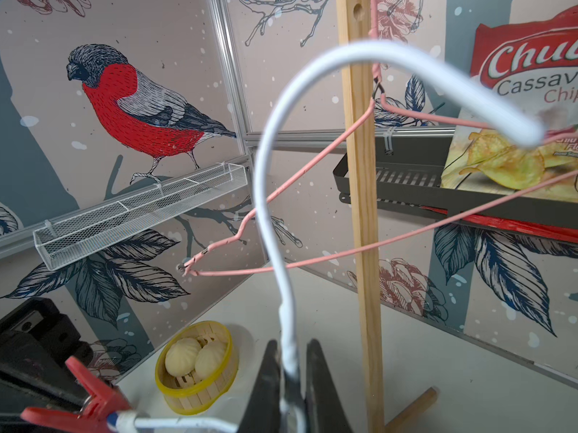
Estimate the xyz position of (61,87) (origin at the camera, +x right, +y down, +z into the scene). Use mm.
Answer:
(-445, -236, 476)

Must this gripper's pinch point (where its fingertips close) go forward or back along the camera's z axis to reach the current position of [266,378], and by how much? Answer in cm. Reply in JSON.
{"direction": "back", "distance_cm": 2.0}

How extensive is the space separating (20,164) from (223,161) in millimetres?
431

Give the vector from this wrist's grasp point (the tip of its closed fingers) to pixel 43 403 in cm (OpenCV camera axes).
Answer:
(-14.8, 5.4, 5.2)

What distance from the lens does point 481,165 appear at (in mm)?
331

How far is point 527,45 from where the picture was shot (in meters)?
0.308

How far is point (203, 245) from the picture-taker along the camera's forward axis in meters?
0.767

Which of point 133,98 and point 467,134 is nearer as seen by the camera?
point 467,134

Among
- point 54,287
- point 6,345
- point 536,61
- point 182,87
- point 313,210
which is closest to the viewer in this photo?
point 6,345

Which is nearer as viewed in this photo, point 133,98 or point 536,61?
point 536,61

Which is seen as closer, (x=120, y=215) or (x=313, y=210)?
(x=120, y=215)

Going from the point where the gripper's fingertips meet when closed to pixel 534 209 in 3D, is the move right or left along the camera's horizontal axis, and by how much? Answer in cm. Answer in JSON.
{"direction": "right", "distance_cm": 28.4}

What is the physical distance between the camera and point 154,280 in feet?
2.215

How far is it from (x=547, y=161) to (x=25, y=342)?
1.665 feet

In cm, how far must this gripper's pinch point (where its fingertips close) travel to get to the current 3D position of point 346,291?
65.8

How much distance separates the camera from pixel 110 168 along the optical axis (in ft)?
1.829

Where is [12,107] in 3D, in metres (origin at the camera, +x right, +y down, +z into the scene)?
(-0.495, -0.182, 0.437)

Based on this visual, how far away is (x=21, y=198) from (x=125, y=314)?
0.328m

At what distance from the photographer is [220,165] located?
2.333 ft

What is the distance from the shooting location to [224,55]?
26.98 inches

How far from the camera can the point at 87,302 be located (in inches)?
22.48

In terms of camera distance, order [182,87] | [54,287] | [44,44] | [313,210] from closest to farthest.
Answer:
[44,44] → [54,287] → [182,87] → [313,210]

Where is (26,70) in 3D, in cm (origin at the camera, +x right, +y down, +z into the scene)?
(-47.6, -24.7, 44.1)

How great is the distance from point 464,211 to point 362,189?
0.640ft

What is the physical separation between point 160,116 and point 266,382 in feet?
2.253

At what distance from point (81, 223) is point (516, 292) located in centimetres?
90.2

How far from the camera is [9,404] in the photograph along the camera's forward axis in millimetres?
140
